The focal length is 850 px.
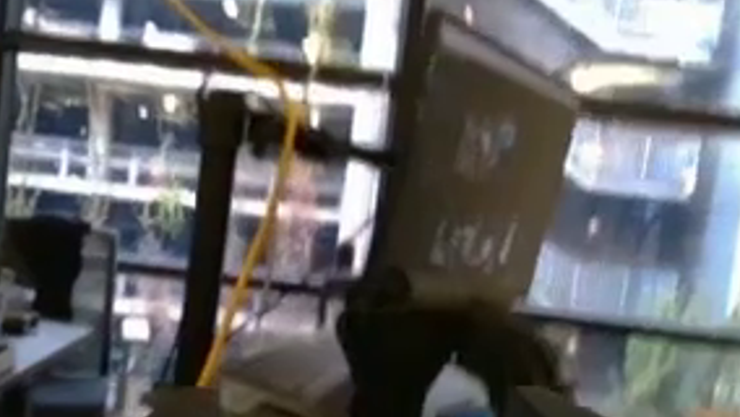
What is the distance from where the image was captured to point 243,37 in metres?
2.645

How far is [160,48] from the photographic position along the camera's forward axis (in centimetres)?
265.6

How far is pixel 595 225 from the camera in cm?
274.8

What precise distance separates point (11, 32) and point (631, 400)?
229.8 cm

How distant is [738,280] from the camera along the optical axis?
2788 mm

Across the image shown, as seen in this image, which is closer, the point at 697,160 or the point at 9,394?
the point at 9,394

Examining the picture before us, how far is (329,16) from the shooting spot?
2657 mm

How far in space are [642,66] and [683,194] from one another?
416mm

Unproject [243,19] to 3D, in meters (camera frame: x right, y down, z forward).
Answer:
(-0.400, -0.583, 2.644)

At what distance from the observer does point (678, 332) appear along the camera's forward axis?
2.772 m

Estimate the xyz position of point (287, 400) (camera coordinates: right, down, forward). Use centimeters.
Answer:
(-10.6, 24.5, 105.9)

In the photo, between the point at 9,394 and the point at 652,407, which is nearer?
the point at 9,394

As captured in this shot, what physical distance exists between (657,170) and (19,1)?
2.073 meters

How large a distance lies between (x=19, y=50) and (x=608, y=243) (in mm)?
1960

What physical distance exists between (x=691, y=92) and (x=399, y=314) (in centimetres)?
243.4

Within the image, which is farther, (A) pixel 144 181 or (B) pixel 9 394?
(A) pixel 144 181

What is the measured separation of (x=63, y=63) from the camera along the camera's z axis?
263.3 cm

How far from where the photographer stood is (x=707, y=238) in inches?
109.33

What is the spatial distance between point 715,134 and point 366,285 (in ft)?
8.036

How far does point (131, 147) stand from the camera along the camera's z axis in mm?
2668

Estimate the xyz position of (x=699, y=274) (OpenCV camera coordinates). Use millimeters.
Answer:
(1021, 215, 2779)
